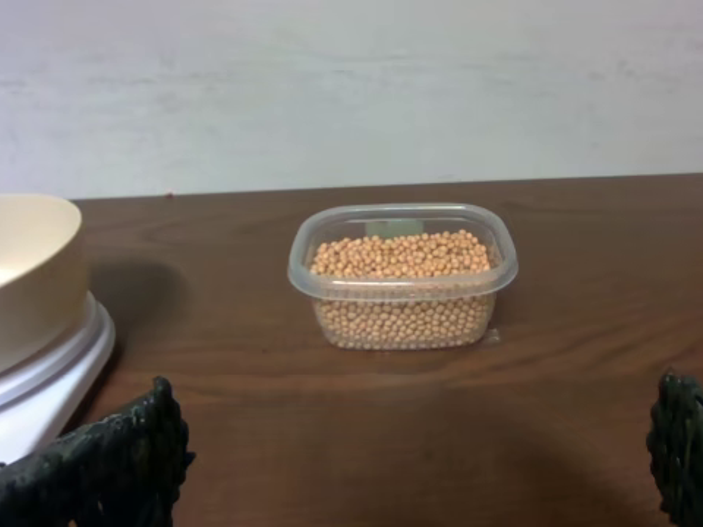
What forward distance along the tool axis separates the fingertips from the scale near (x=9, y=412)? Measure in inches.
5.6 in

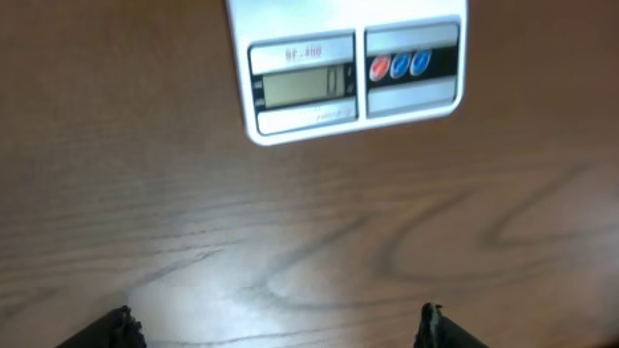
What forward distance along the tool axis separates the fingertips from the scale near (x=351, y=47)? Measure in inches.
8.1 in

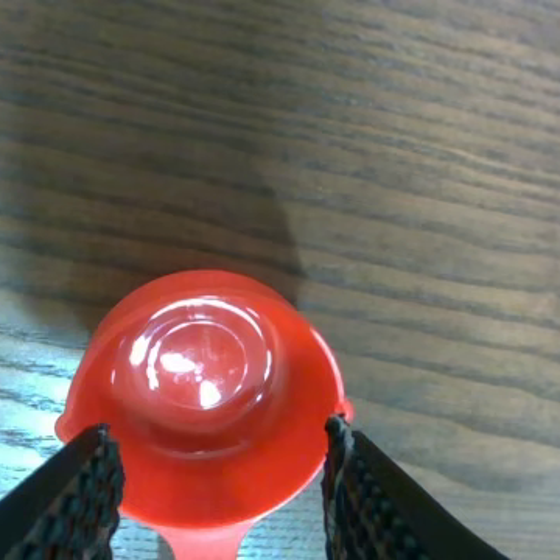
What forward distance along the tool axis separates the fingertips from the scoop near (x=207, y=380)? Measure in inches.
1.4 in

